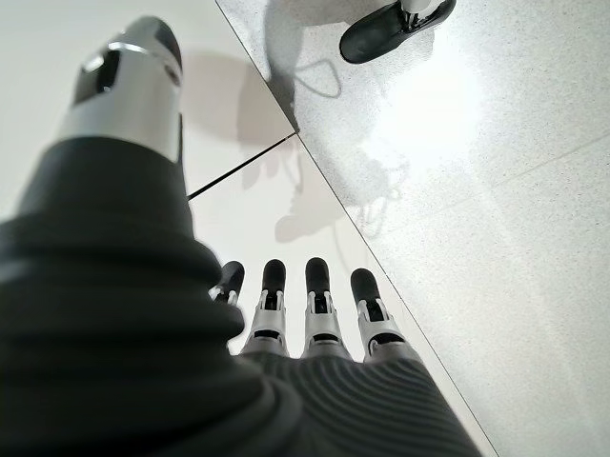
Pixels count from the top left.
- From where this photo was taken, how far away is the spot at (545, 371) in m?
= 0.642
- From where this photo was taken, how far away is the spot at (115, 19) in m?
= 0.236
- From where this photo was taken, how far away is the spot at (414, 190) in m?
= 0.591
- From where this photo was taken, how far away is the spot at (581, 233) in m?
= 0.561
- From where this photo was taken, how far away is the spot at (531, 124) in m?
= 0.526
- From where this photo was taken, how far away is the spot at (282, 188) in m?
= 0.366
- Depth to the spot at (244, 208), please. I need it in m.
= 0.269
